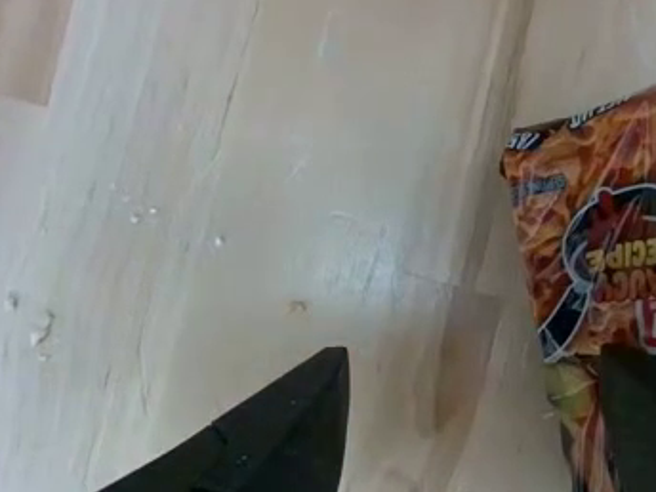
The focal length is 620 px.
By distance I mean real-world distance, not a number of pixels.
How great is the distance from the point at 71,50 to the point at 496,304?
101 millimetres

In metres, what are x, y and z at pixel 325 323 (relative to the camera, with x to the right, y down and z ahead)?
(0.000, 0.015, 0.127)

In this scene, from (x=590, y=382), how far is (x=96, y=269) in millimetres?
100

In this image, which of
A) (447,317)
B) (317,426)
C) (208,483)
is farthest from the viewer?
(447,317)

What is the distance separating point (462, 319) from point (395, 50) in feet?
0.177

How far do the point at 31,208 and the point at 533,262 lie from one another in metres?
0.103

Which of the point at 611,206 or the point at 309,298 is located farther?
the point at 309,298

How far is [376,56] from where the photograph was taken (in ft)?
0.411

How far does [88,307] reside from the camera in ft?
0.456

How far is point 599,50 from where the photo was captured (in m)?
0.115

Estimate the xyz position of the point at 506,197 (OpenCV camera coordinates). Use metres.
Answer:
(0.034, -0.009, 0.119)

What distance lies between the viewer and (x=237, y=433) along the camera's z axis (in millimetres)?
77

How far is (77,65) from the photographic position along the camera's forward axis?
14.0 centimetres

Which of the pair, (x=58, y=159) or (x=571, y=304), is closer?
(x=571, y=304)

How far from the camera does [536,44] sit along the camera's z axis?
11.8cm

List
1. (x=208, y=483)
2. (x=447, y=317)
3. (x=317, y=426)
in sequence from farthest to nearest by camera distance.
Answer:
(x=447, y=317) > (x=317, y=426) > (x=208, y=483)

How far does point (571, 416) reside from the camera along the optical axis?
104 mm

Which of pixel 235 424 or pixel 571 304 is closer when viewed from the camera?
pixel 235 424

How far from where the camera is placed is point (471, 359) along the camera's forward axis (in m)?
0.120

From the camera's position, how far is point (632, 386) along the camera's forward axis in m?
0.087

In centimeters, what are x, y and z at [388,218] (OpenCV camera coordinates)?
(1.2, -0.5, 12.4)

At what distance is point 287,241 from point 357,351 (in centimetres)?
2.6

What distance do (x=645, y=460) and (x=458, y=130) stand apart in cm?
6.8
